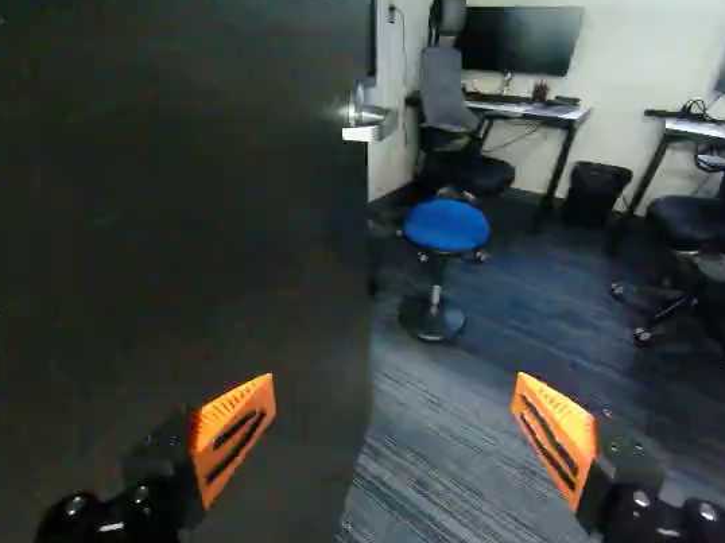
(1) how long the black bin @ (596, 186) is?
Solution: 45.0 cm
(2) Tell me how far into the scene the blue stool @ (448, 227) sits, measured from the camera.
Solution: 121.2 cm
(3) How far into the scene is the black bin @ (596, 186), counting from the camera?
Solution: 226.3 cm
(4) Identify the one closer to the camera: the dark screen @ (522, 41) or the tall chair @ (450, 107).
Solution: the tall chair
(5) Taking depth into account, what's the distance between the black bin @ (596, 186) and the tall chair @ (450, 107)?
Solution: 124.3 cm
